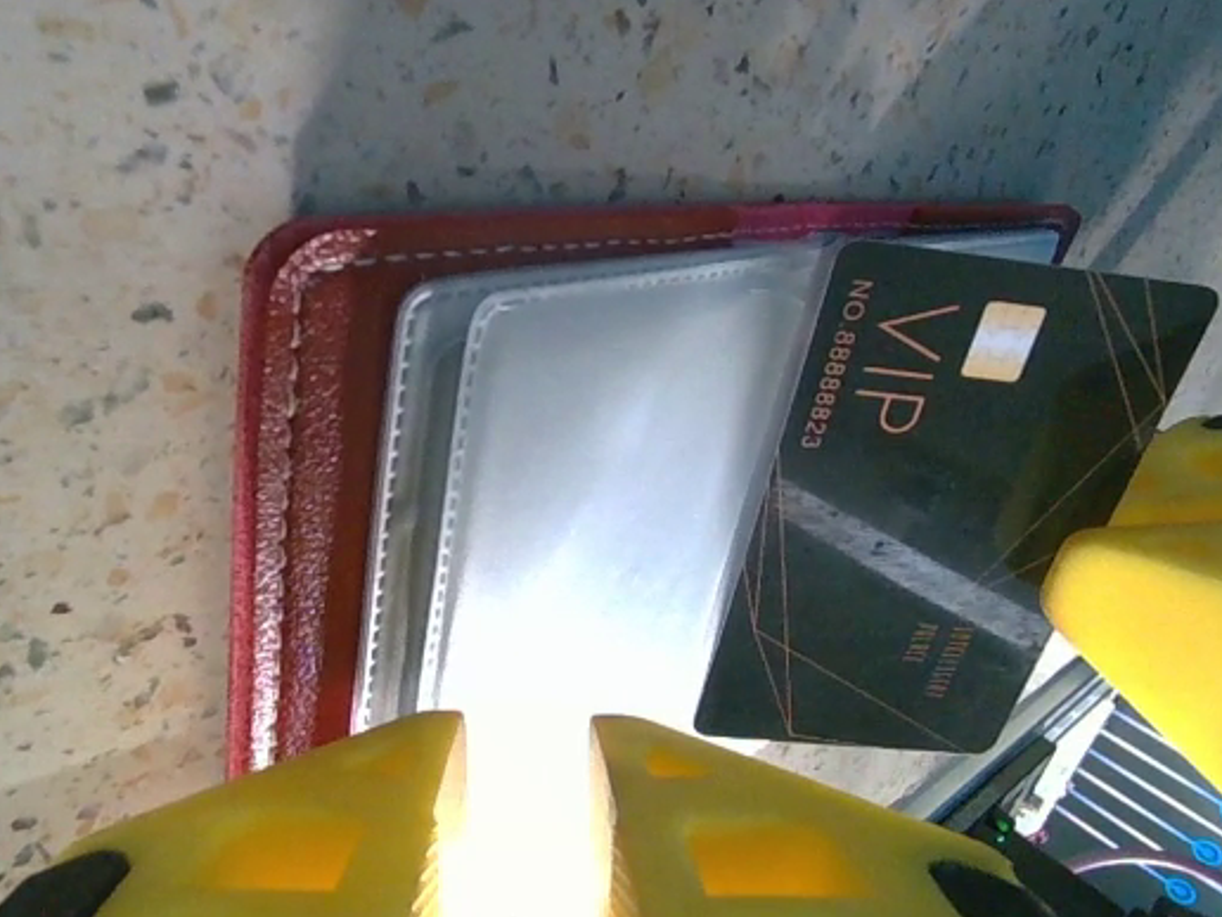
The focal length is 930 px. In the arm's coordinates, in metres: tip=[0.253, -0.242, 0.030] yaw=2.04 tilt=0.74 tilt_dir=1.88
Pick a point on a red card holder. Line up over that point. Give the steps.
Red card holder: at (327, 280)
Where the gripper would land: (438, 677)
Error right in the image ≈ -0.006 m
Error up in the image ≈ 0.050 m
Image right, in the arm's axes = (cos(yaw), sin(yaw)) = (cos(2.04), sin(2.04)) = (-0.452, 0.892)
Image up, in the arm's axes = (-sin(yaw), cos(yaw)) = (-0.892, -0.452)
Move = error right × image right + error up × image up = -0.006 × (-0.452, 0.892) + 0.050 × (-0.892, -0.452) = (-0.042, -0.028) m
Goal = tip + move = (0.253, -0.242) + (-0.042, -0.028) = (0.211, -0.270) m
Distance to move = √((-0.042)² + (-0.028)²) = 0.050 m
Lined up before moving (within 0.02 m)? 0.050 ≥ 0.02, so no
